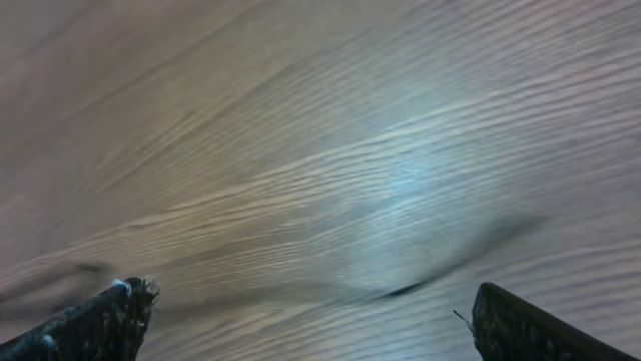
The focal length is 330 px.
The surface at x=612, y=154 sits 28.5 cm from the camera.
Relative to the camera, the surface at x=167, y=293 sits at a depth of 45.1 cm.
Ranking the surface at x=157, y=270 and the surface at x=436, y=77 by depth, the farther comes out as the surface at x=157, y=270.
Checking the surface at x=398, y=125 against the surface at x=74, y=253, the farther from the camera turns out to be the surface at x=74, y=253.
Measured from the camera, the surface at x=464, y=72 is 33.3 cm away.
